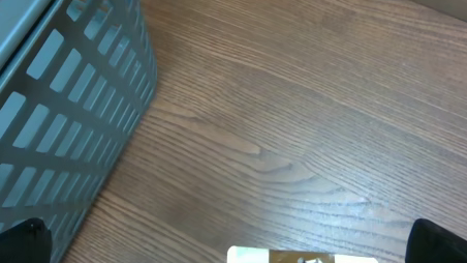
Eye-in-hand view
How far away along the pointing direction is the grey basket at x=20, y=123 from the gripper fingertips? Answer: about 0.077 m
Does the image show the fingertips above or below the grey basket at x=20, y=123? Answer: below
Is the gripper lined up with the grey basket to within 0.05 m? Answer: no
